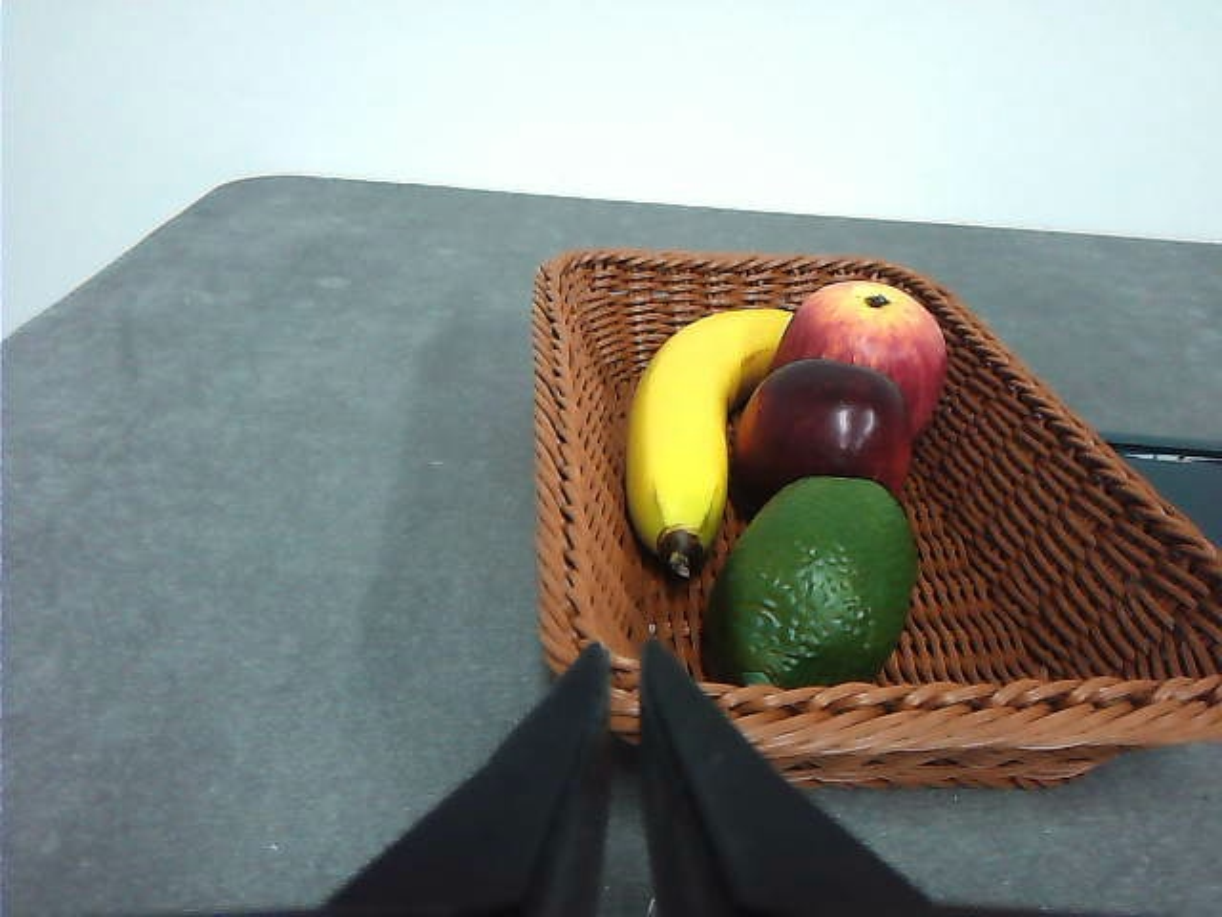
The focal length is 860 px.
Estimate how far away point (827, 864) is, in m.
0.071
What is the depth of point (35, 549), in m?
0.301
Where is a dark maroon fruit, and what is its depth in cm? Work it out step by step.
Pixel: (825, 426)
Edge pixels: (732, 443), (907, 412)
Size in pixels = sqrt((907 - 732)^2 + (443 - 412)^2) = 178 px
Actual size ≈ 6.2 cm
Distance = focal length * actual size / size in pixels = 860 * 6.2 / 178 = 30.0 cm
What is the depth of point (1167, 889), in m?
0.226
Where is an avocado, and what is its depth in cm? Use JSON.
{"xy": [820, 583], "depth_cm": 23.0}
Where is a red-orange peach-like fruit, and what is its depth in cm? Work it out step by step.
Pixel: (863, 331)
Edge pixels: (799, 309), (943, 382)
Size in pixels = sqrt((943 - 799)^2 + (382 - 309)^2) = 161 px
Actual size ≈ 6.4 cm
Distance = focal length * actual size / size in pixels = 860 * 6.4 / 161 = 34.2 cm
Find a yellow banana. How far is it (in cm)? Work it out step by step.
Pixel: (686, 430)
Edge pixels: (631, 408), (728, 442)
Size in pixels = sqrt((728 - 631)^2 + (442 - 408)^2) = 103 px
Actual size ≈ 3.8 cm
Distance = focal length * actual size / size in pixels = 860 * 3.8 / 103 = 31.7 cm
